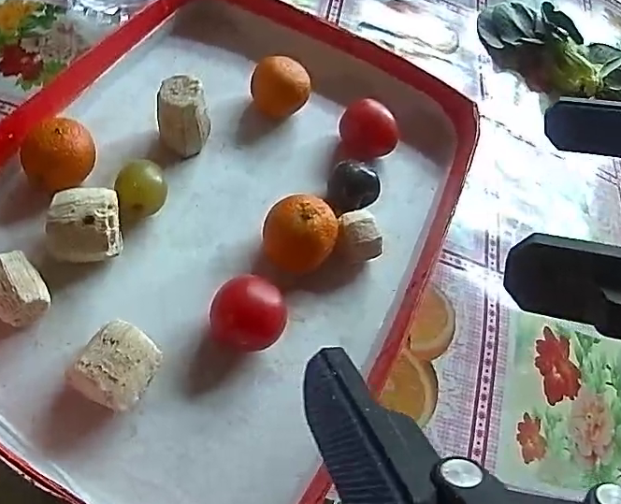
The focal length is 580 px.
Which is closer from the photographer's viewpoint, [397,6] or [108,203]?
[108,203]

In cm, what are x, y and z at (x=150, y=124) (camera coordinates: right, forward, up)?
(-8.6, 30.0, 7.0)

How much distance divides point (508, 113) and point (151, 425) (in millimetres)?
322

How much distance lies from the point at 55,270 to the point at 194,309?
6.5cm

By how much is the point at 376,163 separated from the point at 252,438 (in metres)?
0.172

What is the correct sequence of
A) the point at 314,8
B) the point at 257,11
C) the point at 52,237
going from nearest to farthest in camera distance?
the point at 52,237 → the point at 257,11 → the point at 314,8

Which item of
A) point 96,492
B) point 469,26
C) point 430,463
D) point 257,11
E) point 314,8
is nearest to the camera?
point 430,463

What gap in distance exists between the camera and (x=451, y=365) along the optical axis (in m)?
0.276

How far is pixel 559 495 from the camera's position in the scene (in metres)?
0.255

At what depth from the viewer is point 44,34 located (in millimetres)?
324

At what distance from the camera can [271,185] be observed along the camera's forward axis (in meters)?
0.300

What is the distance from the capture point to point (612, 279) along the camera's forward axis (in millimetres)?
111

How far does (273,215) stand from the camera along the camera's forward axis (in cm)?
26.3

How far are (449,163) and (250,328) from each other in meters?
0.178

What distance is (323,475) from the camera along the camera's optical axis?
8.28 inches

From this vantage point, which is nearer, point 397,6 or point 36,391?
point 36,391

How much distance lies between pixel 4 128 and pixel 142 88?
9.5 centimetres

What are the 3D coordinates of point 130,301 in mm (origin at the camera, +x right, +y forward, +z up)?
(-78, 242, -22)

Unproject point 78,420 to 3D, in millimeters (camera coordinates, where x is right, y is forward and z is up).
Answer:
(-89, 209, -69)

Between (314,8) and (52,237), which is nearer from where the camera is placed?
(52,237)

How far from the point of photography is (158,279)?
0.829 ft

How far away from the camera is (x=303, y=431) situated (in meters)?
0.236

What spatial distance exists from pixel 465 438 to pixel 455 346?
0.046 m
